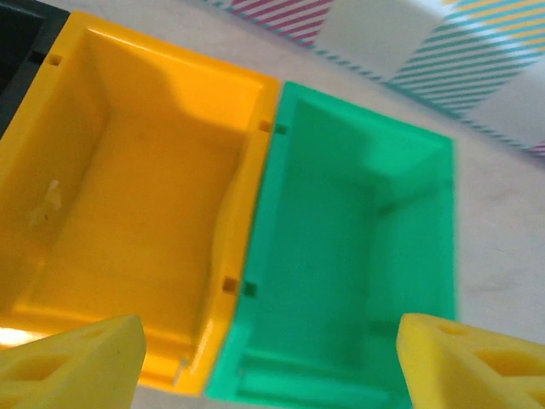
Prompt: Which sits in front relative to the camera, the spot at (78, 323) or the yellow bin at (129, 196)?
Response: the spot at (78, 323)

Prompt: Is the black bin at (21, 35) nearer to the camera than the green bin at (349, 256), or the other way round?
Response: the black bin

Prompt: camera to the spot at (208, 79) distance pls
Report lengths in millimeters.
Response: 195 mm

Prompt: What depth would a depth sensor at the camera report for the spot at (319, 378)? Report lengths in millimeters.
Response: 184 mm

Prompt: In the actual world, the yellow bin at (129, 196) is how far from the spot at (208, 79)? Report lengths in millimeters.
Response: 99 mm

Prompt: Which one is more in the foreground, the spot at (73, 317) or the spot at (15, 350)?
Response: the spot at (15, 350)

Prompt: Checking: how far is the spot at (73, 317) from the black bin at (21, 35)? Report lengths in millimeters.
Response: 167 mm

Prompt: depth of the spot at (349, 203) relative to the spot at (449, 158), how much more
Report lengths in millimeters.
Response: 61 mm

